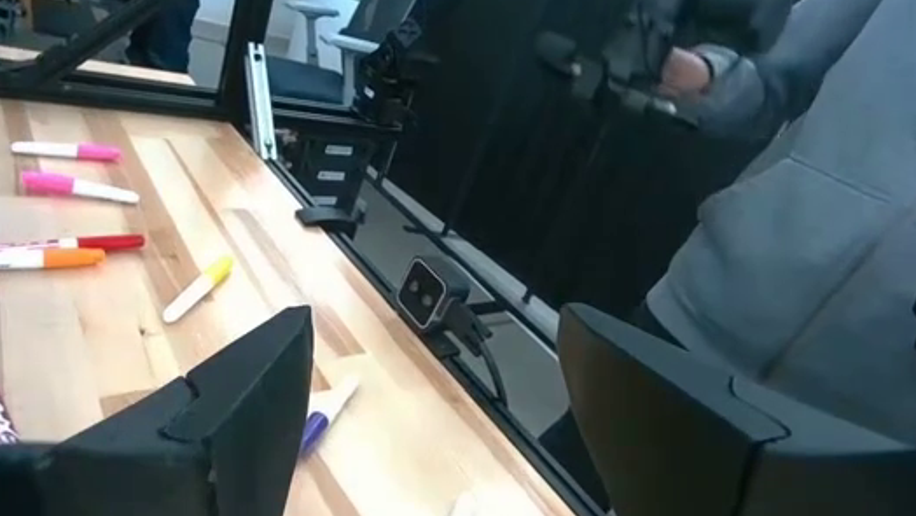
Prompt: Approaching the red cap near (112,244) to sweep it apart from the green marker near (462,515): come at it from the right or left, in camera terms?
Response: right

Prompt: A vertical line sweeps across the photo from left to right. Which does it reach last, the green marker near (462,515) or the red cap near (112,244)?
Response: the green marker

